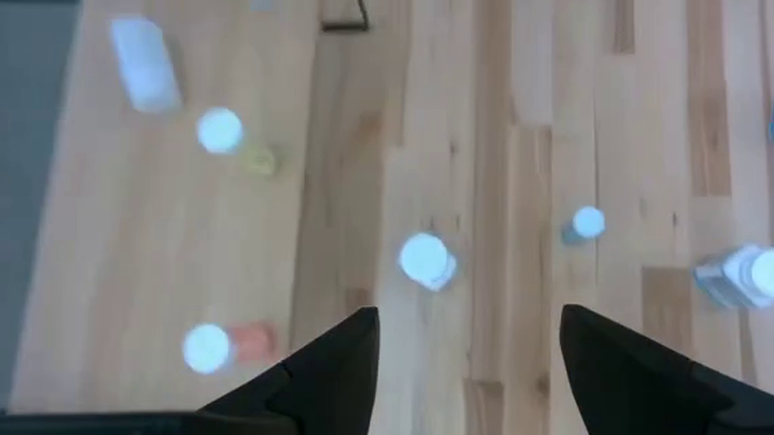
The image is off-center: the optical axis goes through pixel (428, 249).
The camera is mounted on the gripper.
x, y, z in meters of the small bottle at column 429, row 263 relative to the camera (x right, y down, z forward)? 0.000, 0.011, 0.364
